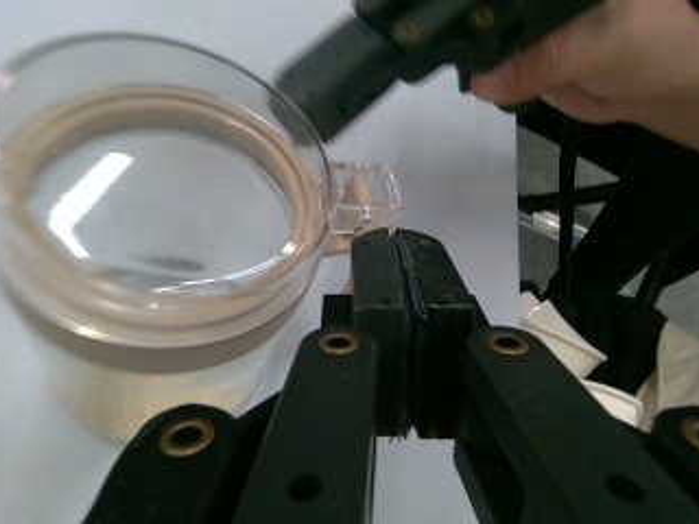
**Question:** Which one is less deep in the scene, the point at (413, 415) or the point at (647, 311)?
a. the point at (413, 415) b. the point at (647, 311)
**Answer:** a

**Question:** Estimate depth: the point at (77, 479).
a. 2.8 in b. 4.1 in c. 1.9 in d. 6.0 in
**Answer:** d

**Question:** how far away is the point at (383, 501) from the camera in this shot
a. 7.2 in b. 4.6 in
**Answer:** a

